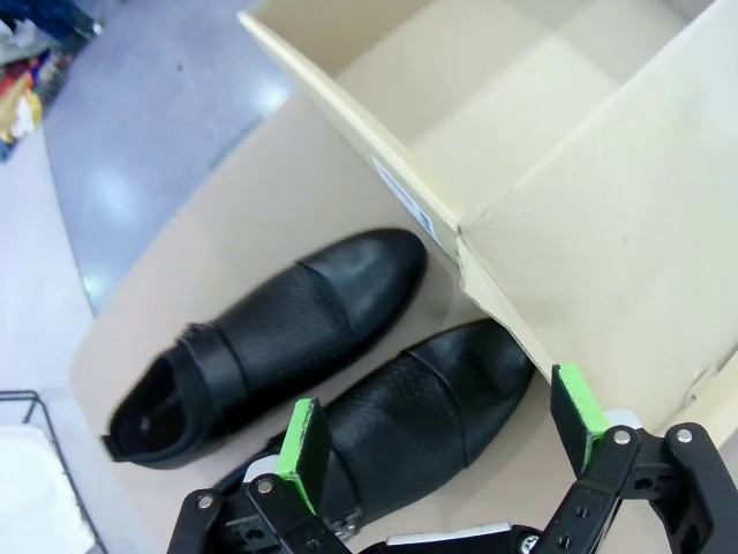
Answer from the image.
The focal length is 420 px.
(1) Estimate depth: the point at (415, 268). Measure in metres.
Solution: 0.278m.
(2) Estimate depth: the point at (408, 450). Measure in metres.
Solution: 0.237m.
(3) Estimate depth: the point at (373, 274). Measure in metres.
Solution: 0.273m.
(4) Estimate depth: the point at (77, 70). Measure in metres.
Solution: 2.054m.
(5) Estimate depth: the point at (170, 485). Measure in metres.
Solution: 0.348m.
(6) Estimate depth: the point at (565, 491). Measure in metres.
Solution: 0.252m.
